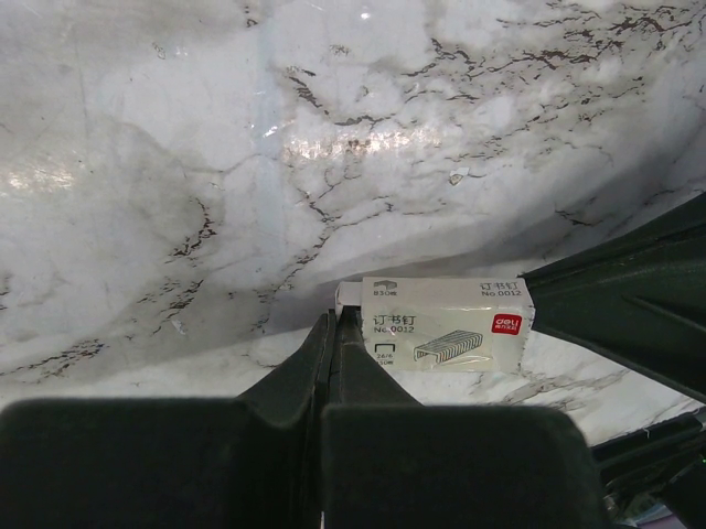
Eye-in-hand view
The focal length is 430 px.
- From the camera, how far is the surface at (x=678, y=453)?
A: 4 in
B: 7 in
C: 2 in
D: 14 in
- D: 14 in
- Please give distance of the surface at (x=678, y=453) from the surface at (x=658, y=94).
A: 9 in
B: 13 in
C: 6 in
- B: 13 in
- What's the range from the camera to the surface at (x=214, y=311)?
A: 3 in
B: 5 in
C: 1 in
- B: 5 in
- Say the depth of the surface at (x=221, y=354).
A: 12 in
B: 6 in
- B: 6 in
